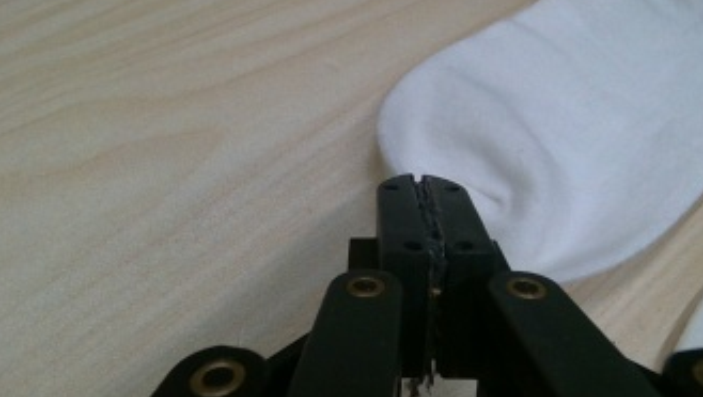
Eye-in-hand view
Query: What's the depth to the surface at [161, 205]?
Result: I'd estimate 11.9 centimetres.
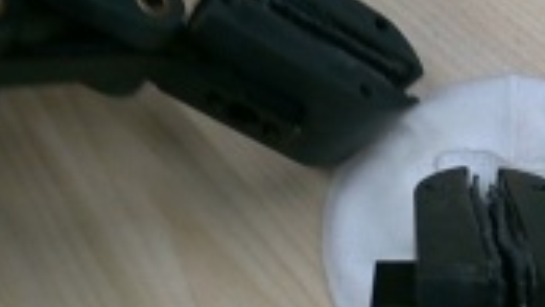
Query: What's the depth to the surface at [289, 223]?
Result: I'd estimate 14.1 centimetres.
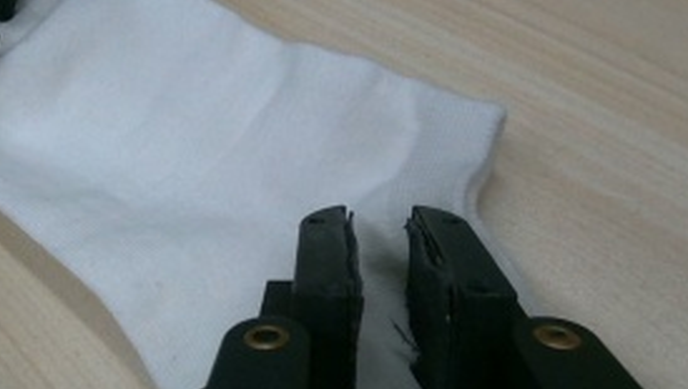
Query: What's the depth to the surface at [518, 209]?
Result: I'd estimate 12.4 centimetres.
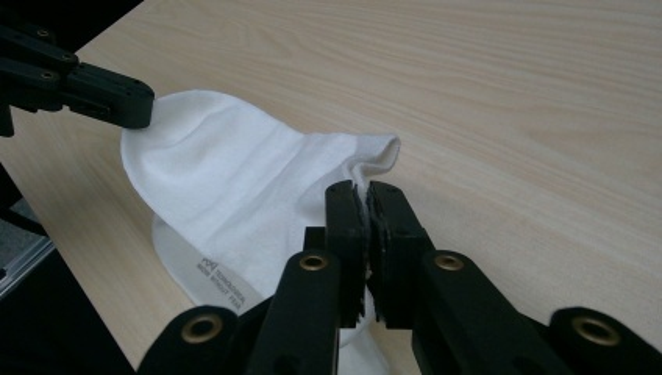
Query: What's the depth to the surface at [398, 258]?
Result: I'd estimate 7.5 centimetres.
